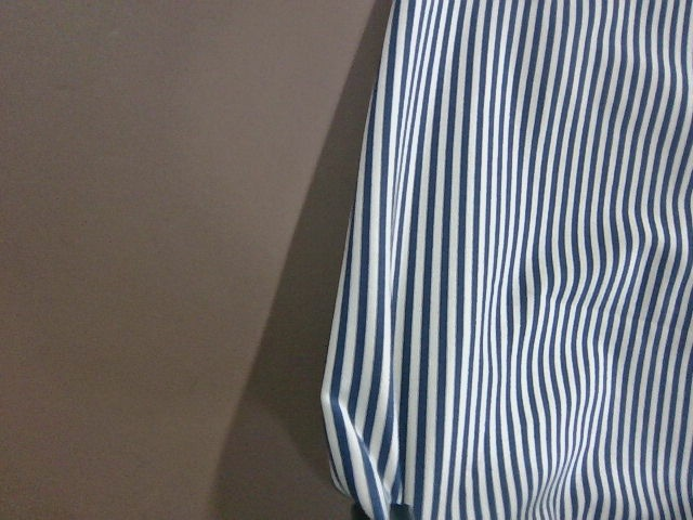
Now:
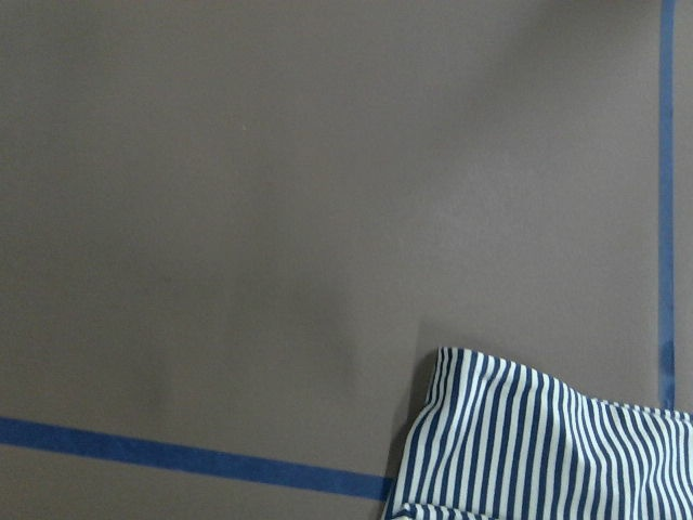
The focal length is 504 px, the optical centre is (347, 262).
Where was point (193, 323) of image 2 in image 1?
out of view
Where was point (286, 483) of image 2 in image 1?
out of view
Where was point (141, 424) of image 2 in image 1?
out of view
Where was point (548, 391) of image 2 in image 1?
out of view
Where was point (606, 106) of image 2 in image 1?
out of view
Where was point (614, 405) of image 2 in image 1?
out of view
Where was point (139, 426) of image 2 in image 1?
out of view
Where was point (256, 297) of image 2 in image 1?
out of view
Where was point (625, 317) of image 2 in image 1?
out of view
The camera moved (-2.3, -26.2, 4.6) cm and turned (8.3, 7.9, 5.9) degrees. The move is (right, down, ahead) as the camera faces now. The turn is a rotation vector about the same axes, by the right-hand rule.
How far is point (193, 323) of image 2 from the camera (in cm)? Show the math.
Same point in image 1: out of view, so can't triangulate
Depth by eye ~ 21.9 cm
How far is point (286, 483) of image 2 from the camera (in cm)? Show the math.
Same point in image 1: out of view, so can't triangulate
Depth by eye ~ 21.3 cm
